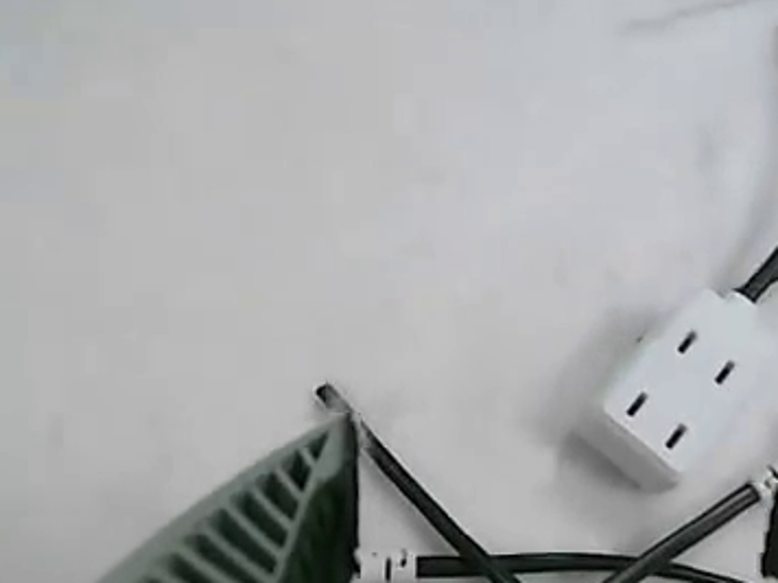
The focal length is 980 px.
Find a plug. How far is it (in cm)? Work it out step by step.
Pixel: (687, 381)
Edges: (618, 466), (751, 304)
Span in pixels = sqrt((751 - 618)**2 + (466 - 304)**2) = 210 px
Real span ~ 5.9 cm
Distance = focal length * real span / span in pixels = 980 * 5.9 / 210 = 27.5 cm
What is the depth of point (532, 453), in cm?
26.2
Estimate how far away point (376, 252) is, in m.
0.295
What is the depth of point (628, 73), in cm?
32.6
